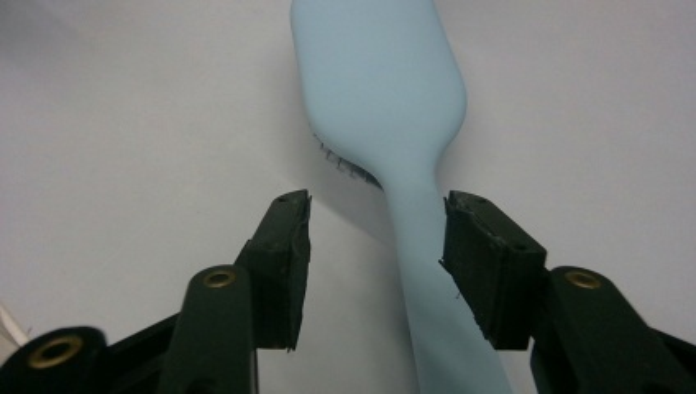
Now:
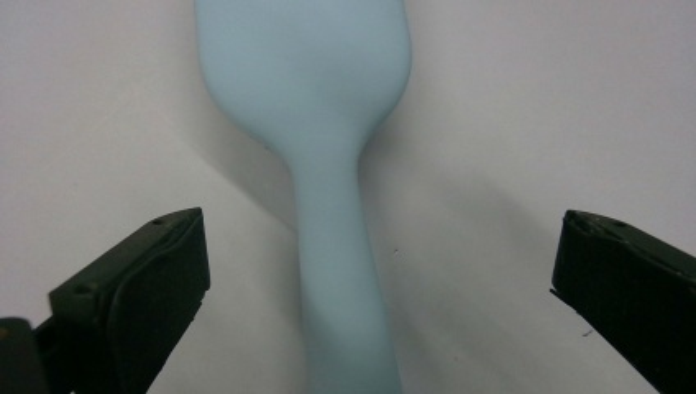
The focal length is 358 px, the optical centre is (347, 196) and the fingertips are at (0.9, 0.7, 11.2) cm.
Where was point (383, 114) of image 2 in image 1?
[449, 135]
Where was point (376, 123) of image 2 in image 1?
[444, 143]
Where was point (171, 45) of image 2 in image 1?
[268, 104]
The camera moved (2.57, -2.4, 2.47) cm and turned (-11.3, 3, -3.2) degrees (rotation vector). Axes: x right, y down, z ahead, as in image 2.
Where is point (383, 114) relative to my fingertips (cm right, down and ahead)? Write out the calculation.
Same point in image 1: (449, 135)
Lens distortion: small
Corrected for the turn = (449, 135) rotated by (11.3, -3, 3.2) degrees = (439, 66)
Shift in x = 439 - 383 = 56 px
Pixels from centre = 439 - 347 = 92 px
Depth = (focal length * move right - pixels from centre * move ahead) / shift = (358 * 2.57 - 92 * 2.47) / 56 = (920.06 - 227.24) / 56 = 692.82 / 56 = 12.4 cm
Right of the camera = (x - centre x) * depth / focal length = (383 - 347) * 12.4 / 358 = 1.2 cm
Down from the camera = (y - centre y) * depth / focal length = (114 - 196) * 12.4 / 358 = -2.8 cm
From the fingertips = (right, down, depth) - fingertips = (1.2, -2.8, 12.4) - (0.9, 0.7, 11.2) = (0.3, -3.5, 1.2) cm
Would the fingertips close on that exact spot? no
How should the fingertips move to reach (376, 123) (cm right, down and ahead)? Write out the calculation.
Same point in image 1: (444, 143)
Lens distortion: small
Corrected for the turn = (444, 143) rotated by (11.3, -3, 3.2) degrees = (433, 74)
Shift in x = 433 - 376 = 57 px
Pixels from centre = 433 - 347 = 86 px
Depth = (focal length * move right - pixels from centre * move ahead) / shift = (358 * 2.57 - 86 * 2.47) / 57 = (920.06 - 212.42) / 57 = 707.64 / 57 = 12.4 cm
Right of the camera = (x - centre x) * depth / focal length = (376 - 347) * 12.4 / 358 = 1.0 cm
Down from the camera = (y - centre y) * depth / focal length = (123 - 196) * 12.4 / 358 = -2.5 cm
From the fingertips = (right, down, depth) - fingertips = (1.0, -2.5, 12.4) - (0.9, 0.7, 11.2) = (0.1, -3.2, 1.2) cm
Would the fingertips close on that exact spot? no
